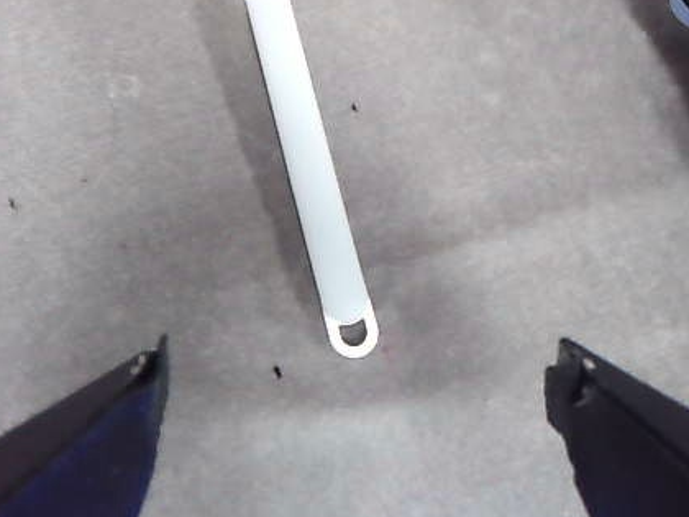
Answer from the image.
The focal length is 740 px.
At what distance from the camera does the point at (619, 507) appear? Around 4.3 in.
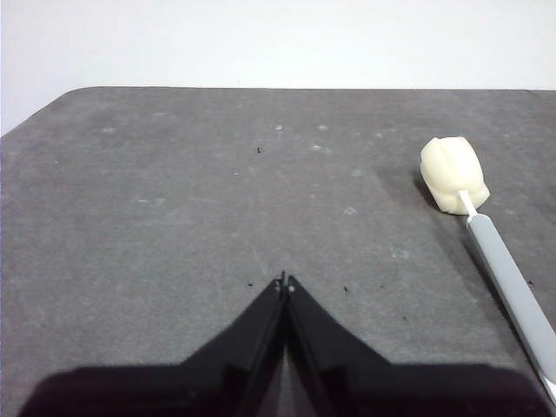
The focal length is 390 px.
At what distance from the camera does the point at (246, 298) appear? Around 11.2 in.
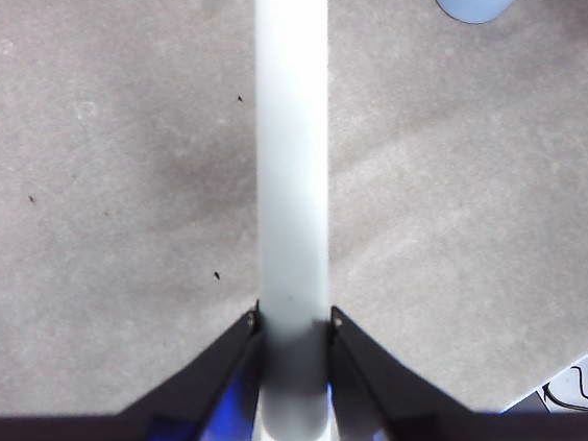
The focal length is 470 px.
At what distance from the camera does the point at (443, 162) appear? Around 12.6 in.
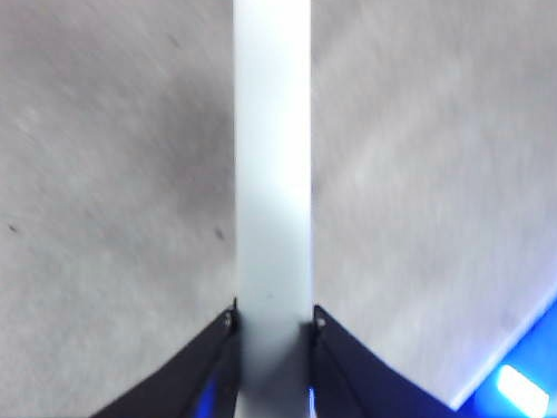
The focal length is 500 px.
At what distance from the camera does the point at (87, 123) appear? Around 11.9 in.
